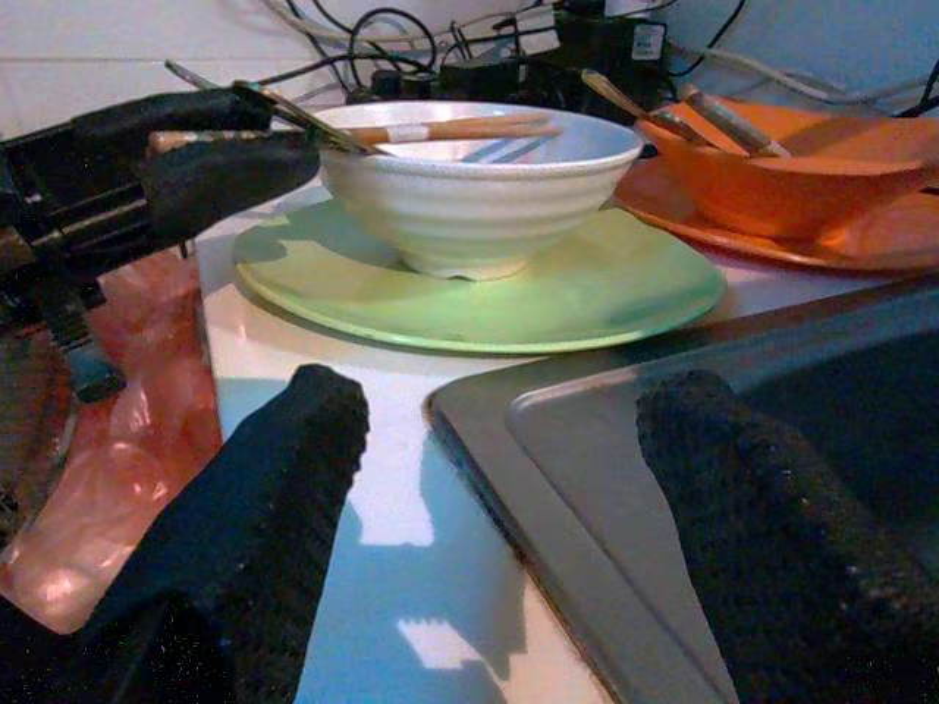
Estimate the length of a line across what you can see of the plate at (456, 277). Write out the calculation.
Physical size ≈ 21.6 cm
Edges: (237, 270), (724, 287)
Size in the image = √((724 - 237)² + (287 - 270)²) = 487 px
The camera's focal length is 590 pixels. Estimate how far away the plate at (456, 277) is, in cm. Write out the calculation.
Depth = focal length · physical size / size in the image = 590 · 21.6 / 487 = 26.2 cm
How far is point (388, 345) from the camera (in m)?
0.233
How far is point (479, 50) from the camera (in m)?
0.772
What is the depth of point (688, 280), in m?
0.272
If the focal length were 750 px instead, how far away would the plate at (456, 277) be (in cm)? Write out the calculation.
Depth = focal length · physical size / size in the image = 750 · 21.6 / 487 = 33.3 cm
